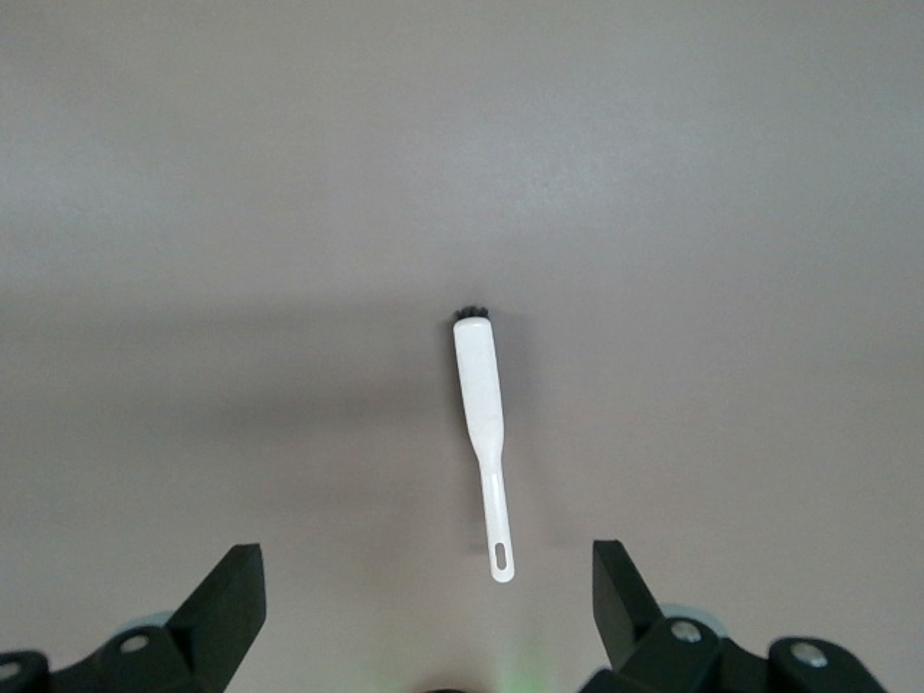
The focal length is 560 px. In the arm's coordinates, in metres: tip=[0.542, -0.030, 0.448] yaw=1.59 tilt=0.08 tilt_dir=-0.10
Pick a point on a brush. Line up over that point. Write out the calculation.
Brush: pixel (472, 332)
Spot straight below the gripper: (455, 323)
Error right in the picture ≈ 0.019 m
Error up in the picture ≈ -0.004 m
Picture right, in the arm's axes = (cos(yaw), sin(yaw)) = (cos(1.59), sin(1.59)) = (-0.019, 1.000)
Picture up, in the arm's axes = (-sin(yaw), cos(yaw)) = (-1.000, -0.019)
Move = error right × picture right + error up × picture up = 0.019 × (-0.019, 1.000) + (-0.004) × (-1.000, -0.019) = (0.004, 0.019) m
New position = tip + move = (0.542, -0.030) + (0.004, 0.019) = (0.546, -0.011) m
Distance to move = √(0.004² + 0.019²) = 0.019 m
Already lined up (within 0.02 m)? 0.019 < 0.02, so yes
